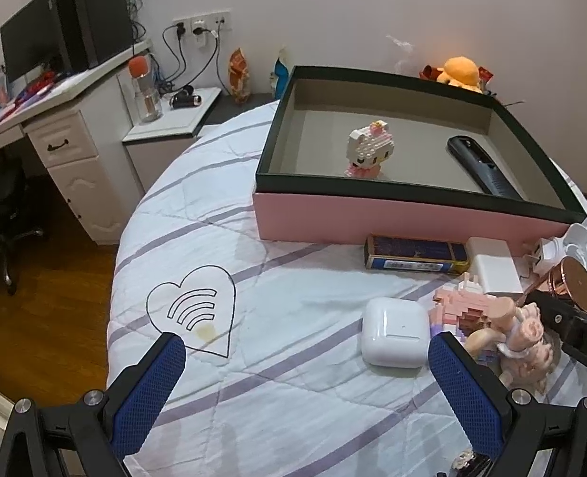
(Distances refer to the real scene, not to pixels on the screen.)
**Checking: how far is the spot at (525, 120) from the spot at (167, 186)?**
1.597 m.

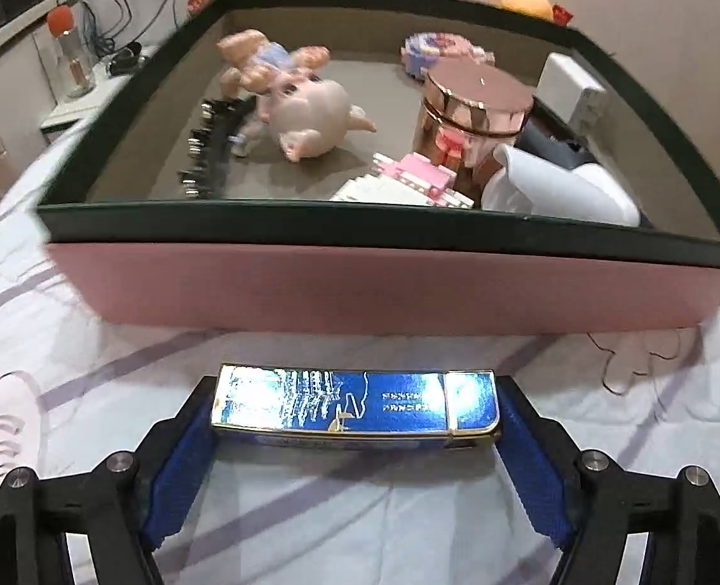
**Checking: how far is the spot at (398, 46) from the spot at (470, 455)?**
0.269 m.

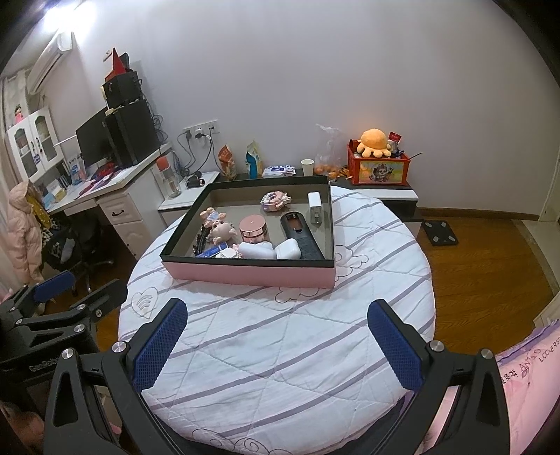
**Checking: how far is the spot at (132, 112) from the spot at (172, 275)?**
1.155 m.

